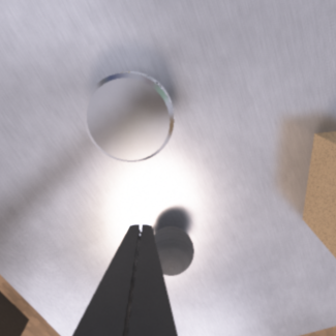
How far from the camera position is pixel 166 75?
24.2 centimetres

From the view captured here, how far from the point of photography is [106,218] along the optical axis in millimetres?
312

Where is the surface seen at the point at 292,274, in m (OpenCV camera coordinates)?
(0.181, 0.155, 0.354)

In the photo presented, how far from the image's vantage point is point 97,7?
0.218 m

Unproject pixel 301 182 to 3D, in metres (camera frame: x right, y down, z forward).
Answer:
(0.161, 0.018, 0.292)

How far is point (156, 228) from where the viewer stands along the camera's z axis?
318mm

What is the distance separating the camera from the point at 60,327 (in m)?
0.399

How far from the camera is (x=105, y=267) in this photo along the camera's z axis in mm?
346

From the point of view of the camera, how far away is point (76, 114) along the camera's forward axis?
257 mm

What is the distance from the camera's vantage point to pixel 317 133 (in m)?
0.264

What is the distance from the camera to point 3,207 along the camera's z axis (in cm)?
30.4
